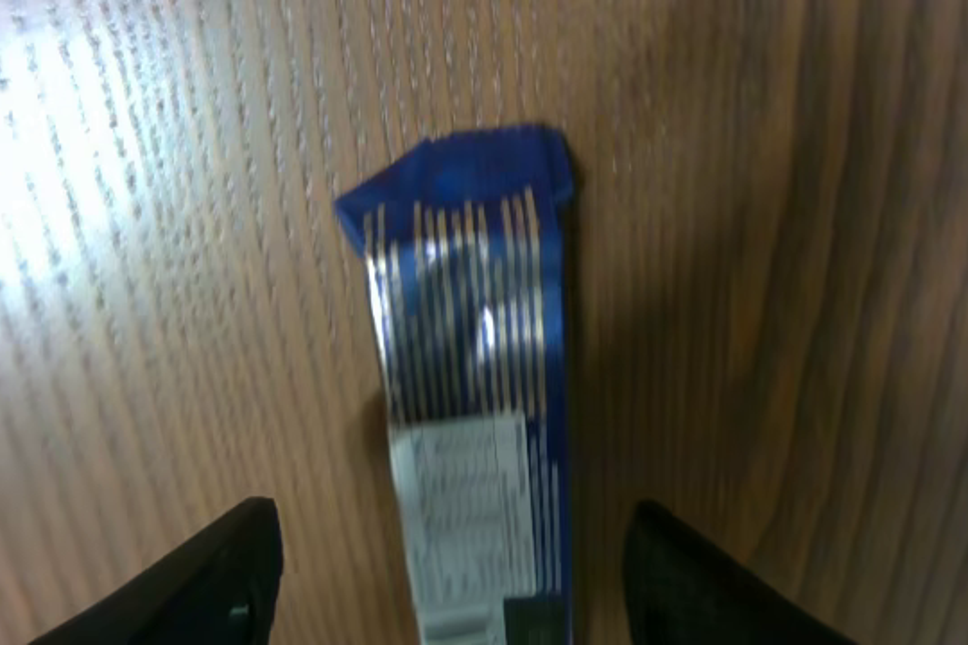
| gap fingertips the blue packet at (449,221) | 2.0 in |
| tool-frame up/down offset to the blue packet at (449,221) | up 1.8 in |
